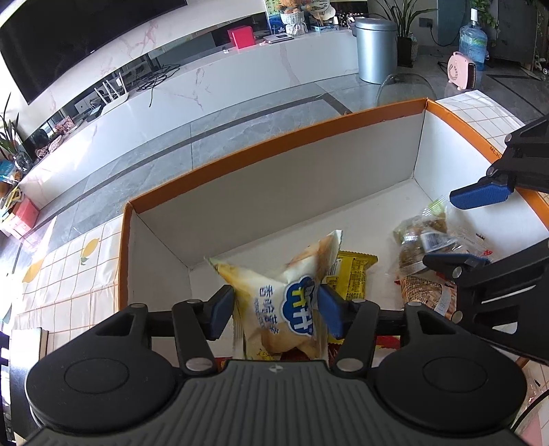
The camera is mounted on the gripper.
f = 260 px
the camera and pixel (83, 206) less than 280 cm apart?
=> Yes.
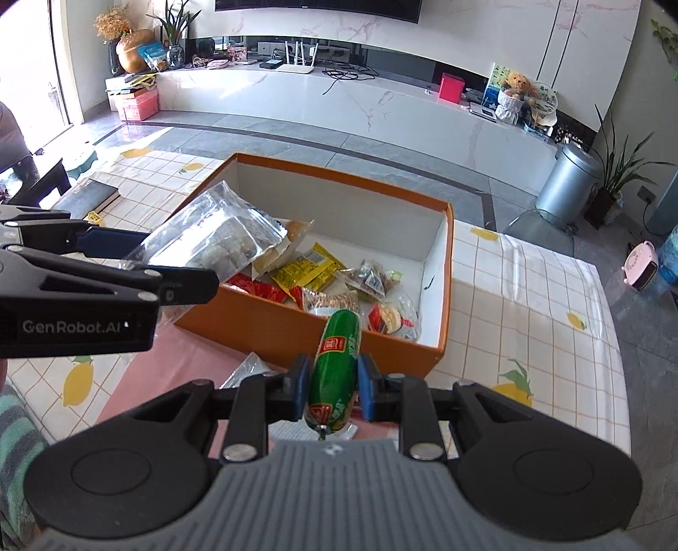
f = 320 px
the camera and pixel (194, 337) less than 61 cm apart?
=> Yes.
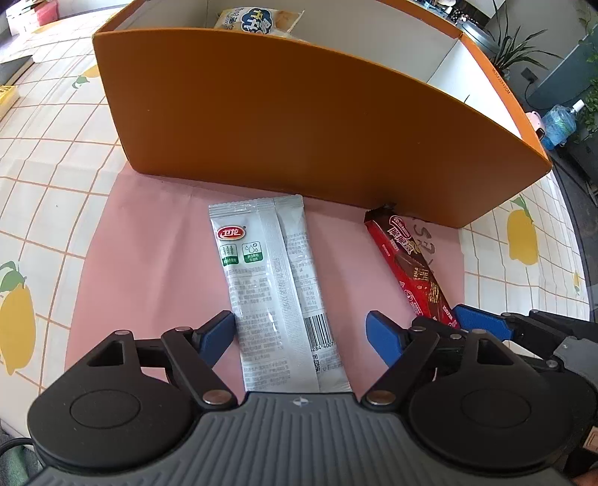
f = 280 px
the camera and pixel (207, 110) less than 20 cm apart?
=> Yes.
